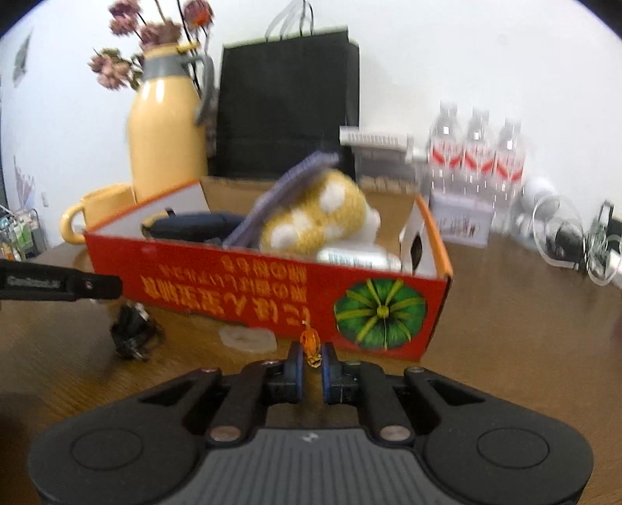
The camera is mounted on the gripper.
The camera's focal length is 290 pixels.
[INFO] the box near <241, 280> depth estimate: 19.0 cm
[INFO] point-to-point distance the spot at pixel <448, 213>–the box near <241, 280>: 33.8 cm
[INFO] Distance (the spot at pixel <363, 215>, the spot at pixel <306, 51>): 33.5 cm
[INFO] estimated depth of the spot at pixel <497, 406>: 5.8 cm
[INFO] the spot at pixel <448, 213> distance from viewpoint: 39.2 cm
